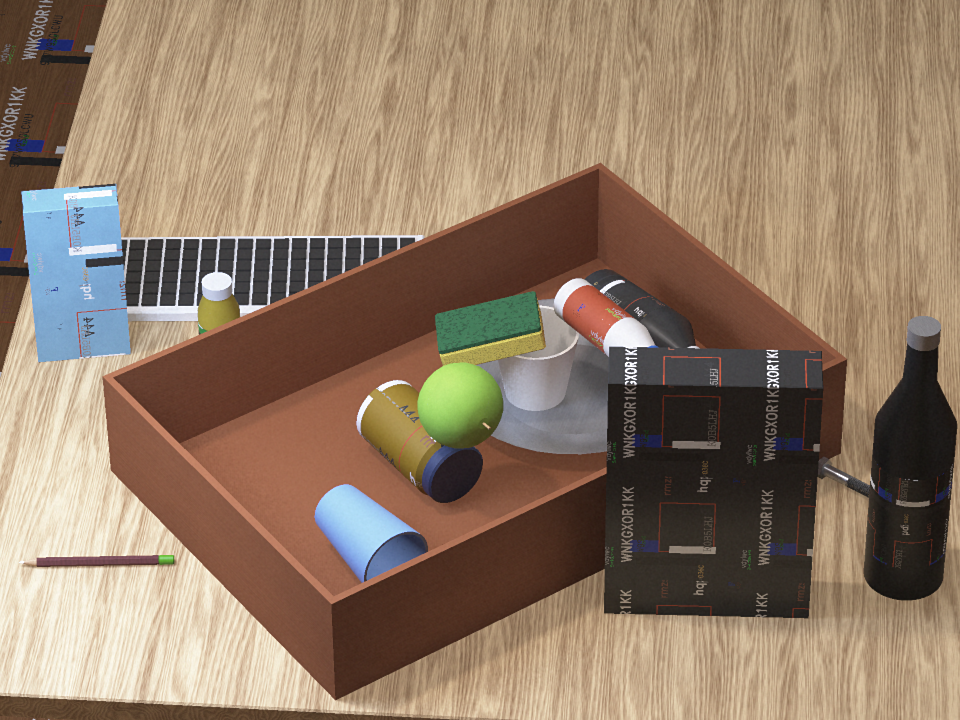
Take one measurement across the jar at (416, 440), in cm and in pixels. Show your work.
Actual size ≈ 13.8 cm
Endpoints: (369, 394), (468, 490)
Apparent size = √((468 - 369)² + (490 - 394)²) = 138 px
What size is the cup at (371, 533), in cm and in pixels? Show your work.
Actual size ≈ 9.4 cm
Endpoints: (336, 487), (396, 565)
Apparent size = √((396 - 336)² + (565 - 487)²) = 98 px
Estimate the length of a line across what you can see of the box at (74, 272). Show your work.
Actual size ≈ 9.4 cm
Endpoints: (29, 276), (123, 268)
Apparent size = √((123 - 29)² + (276 - 268)²) = 94 px
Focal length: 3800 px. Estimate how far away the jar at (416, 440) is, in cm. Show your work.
Depth = focal length · actual size / apparent size = 3800 · 13.8 / 138 = 380.0 cm
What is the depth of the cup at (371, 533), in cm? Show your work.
Depth = focal length · actual size / apparent size = 3800 · 9.4 / 98 = 364.5 cm
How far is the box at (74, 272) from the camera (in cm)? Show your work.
Depth = focal length · actual size / apparent size = 3800 · 9.4 / 94 = 380.0 cm
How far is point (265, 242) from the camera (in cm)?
400.9
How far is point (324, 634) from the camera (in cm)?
345.8
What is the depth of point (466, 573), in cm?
351.1
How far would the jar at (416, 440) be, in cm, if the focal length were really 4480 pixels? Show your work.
Depth = focal length · actual size / apparent size = 4480 · 13.8 / 138 = 448.0 cm
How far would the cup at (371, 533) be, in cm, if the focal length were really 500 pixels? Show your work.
Depth = focal length · actual size / apparent size = 500 · 9.4 / 98 = 48.0 cm
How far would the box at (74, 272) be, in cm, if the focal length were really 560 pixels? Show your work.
Depth = focal length · actual size / apparent size = 560 · 9.4 / 94 = 56.0 cm
